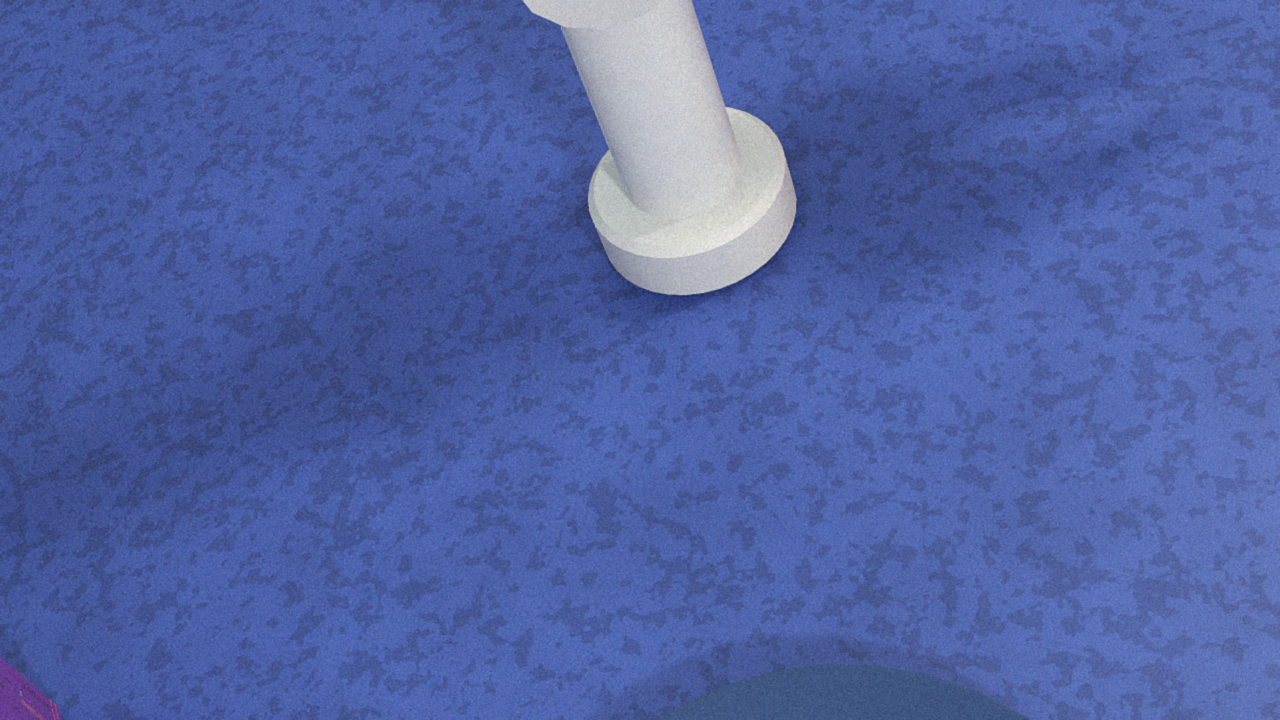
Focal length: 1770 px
### is pixel [725, 250] nearer to camera compared to pixel [406, 173]
(yes/no)
yes

### Okay, how far behind pixel [727, 715] does pixel [726, 180] sit? Give it in cm. Round it.
14cm

### What's the depth to pixel [594, 128]? Give it in cm. Round it.
91cm

### Pixel [1182, 213] — depth? Give it in cm. Round it.
78cm

